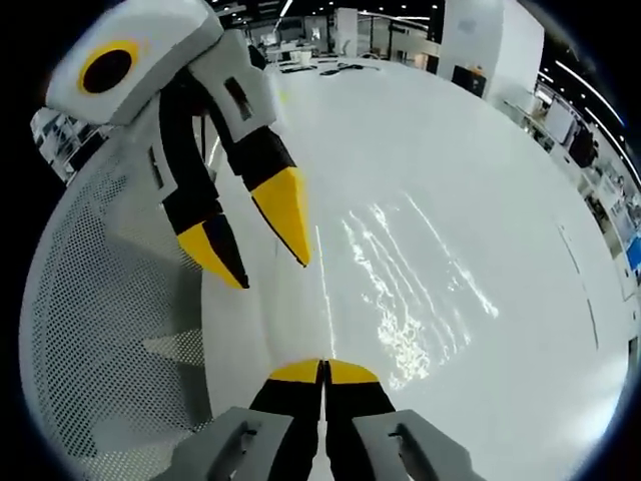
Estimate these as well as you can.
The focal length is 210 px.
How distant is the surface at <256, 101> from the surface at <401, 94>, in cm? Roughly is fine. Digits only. 59
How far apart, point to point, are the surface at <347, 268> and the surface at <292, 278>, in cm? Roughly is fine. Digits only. 5
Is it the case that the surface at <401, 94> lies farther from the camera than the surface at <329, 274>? yes
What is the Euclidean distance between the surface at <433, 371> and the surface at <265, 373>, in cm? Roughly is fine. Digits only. 13
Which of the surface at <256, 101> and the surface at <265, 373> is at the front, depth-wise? surface at <256, 101>
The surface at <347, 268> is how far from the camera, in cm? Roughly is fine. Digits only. 18
